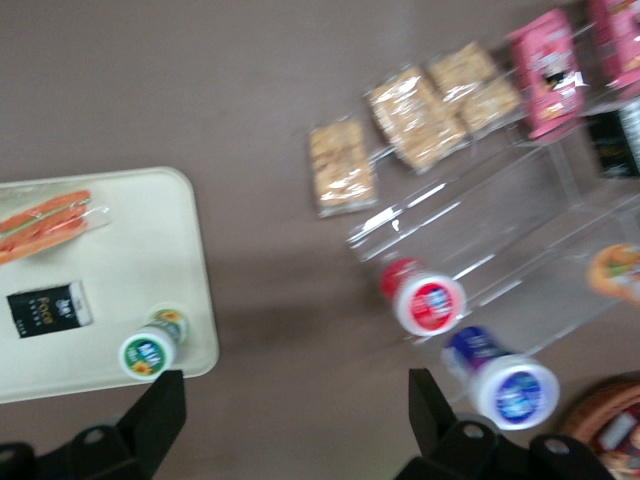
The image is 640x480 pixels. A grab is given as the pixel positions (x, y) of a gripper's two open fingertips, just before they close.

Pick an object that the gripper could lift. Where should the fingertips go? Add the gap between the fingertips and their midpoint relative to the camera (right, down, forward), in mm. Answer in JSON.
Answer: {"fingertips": [[303, 170], [376, 161]], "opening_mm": 86, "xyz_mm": [18, -87, 449]}

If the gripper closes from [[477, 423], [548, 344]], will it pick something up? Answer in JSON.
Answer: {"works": true}

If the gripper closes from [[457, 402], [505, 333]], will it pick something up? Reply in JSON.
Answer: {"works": true}

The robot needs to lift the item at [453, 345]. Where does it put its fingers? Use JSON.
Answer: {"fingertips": [[464, 411], [534, 343]]}

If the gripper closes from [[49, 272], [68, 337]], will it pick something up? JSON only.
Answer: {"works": true}

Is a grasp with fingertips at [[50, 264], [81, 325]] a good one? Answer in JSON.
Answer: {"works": false, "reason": "blocked"}

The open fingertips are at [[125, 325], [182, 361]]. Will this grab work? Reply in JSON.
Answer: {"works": true}

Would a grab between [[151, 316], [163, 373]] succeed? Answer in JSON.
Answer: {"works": true}

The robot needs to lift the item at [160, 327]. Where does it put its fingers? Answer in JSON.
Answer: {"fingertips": [[125, 326], [177, 362]]}

